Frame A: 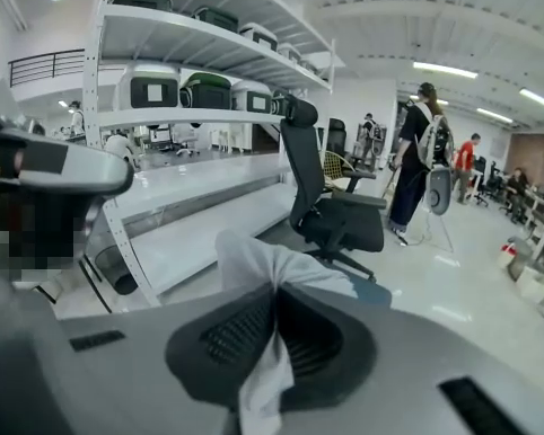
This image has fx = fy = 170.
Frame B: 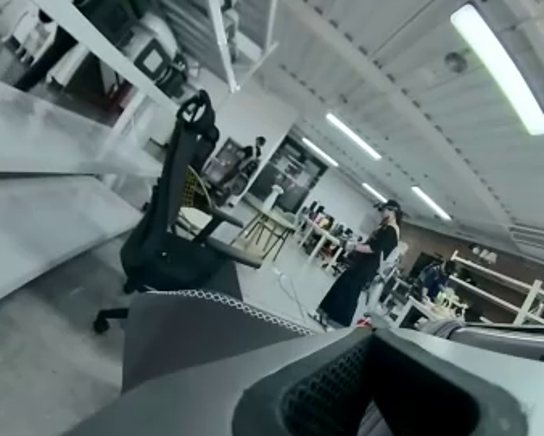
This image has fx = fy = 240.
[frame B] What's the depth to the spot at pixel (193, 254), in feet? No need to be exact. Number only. 4
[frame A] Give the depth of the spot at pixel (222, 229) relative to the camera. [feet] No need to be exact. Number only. 4
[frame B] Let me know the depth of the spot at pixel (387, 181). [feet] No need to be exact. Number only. 14
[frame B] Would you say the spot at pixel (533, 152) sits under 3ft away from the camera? no
